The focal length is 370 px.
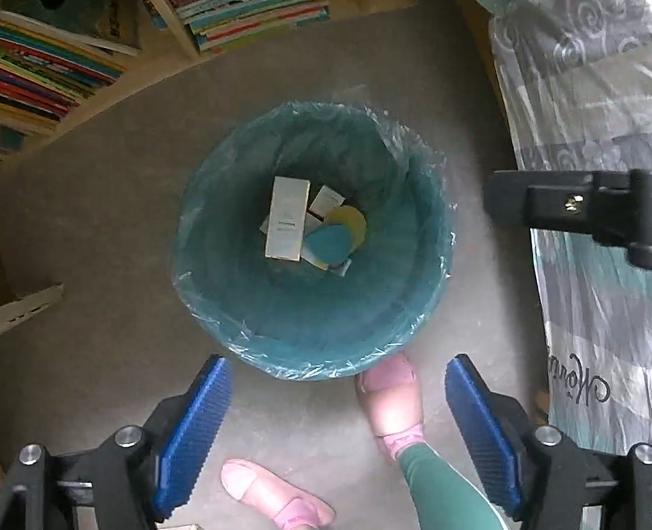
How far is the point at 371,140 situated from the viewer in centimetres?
31.6

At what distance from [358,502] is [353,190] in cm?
61.7

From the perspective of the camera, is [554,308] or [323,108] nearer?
[323,108]

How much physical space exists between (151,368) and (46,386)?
0.265 m

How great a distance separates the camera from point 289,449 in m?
0.620

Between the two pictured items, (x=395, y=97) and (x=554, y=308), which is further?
(x=395, y=97)

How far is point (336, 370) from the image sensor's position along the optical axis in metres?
0.321

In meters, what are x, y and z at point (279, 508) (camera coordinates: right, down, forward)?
(-0.089, 0.440, 0.560)

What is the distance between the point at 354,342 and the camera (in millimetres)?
358

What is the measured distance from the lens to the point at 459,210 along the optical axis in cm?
59.8

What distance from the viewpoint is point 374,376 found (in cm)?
58.2

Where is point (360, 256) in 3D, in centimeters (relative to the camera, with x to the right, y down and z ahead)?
(5.0, -1.2, 53.5)

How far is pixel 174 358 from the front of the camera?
1.897 feet

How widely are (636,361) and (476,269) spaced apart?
1.125 feet

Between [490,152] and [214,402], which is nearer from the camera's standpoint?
[214,402]

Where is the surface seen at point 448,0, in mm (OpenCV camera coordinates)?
(227, -507, 541)

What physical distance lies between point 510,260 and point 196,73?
64.1cm

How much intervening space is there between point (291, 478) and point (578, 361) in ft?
1.811

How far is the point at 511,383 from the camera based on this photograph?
65.4cm

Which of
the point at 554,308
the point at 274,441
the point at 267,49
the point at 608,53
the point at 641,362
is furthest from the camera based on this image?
the point at 274,441

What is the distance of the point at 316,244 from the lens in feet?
1.754

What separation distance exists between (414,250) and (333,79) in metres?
0.345

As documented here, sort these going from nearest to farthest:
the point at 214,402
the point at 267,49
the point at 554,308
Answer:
the point at 214,402 < the point at 554,308 < the point at 267,49
